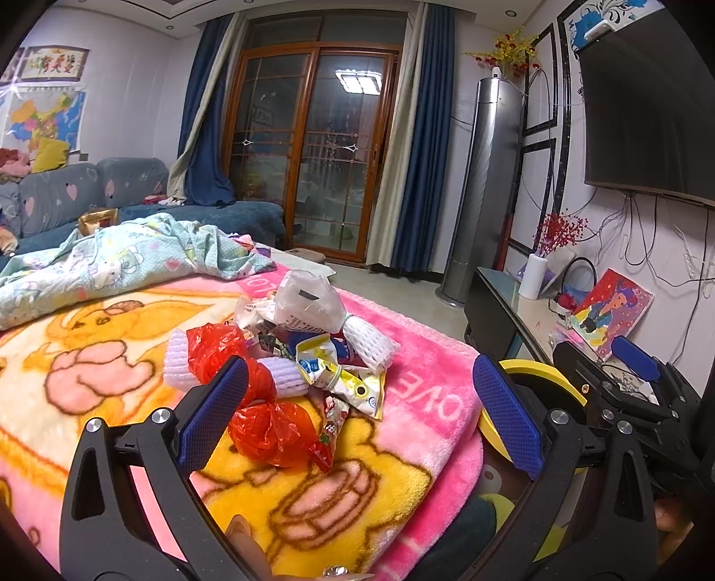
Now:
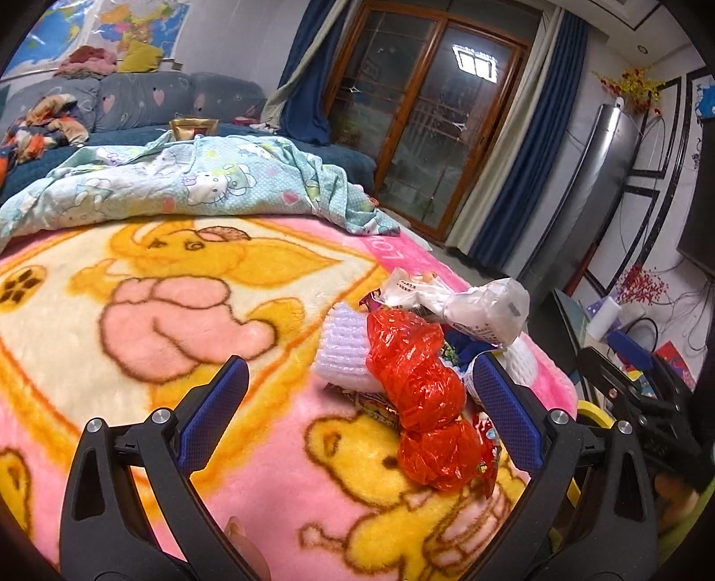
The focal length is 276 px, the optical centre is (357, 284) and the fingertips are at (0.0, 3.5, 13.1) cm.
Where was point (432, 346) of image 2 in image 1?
[228, 342]
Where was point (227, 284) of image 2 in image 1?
[124, 342]
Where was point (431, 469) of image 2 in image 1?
[247, 444]
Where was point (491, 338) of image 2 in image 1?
[306, 326]
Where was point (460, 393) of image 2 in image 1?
[262, 376]
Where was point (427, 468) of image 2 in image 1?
[245, 444]
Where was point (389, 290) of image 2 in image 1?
[239, 315]
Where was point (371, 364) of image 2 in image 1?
[189, 366]
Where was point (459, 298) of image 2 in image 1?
[275, 302]
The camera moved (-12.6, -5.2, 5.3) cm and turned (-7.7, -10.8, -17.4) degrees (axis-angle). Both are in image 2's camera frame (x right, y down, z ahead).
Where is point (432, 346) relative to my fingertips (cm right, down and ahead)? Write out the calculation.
In image 1: (228, 342)
Lens distortion: too large to triangulate
Estimated depth: about 18.1 cm
Right of the camera: about 5.2 cm
Down from the camera: about 4.2 cm
From the fingertips = (right, down, depth) - fingertips = (5.2, 4.2, 18.1) - (0.0, 3.5, 13.1) = (5.2, 0.7, 5.0) cm
Would closing now pinch that exact spot? no
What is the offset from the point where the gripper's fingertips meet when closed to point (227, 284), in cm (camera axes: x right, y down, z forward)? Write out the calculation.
In image 1: (124, 342)
Lens distortion: too large to triangulate
Estimated depth: about 27.6 cm
Right of the camera: about -14.1 cm
Down from the camera: about 0.0 cm
From the fingertips = (right, down, depth) - fingertips = (-14.1, 0.0, 27.6) - (0.0, 3.5, 13.1) = (-14.1, -3.5, 14.5) cm
Would closing now pinch that exact spot? no
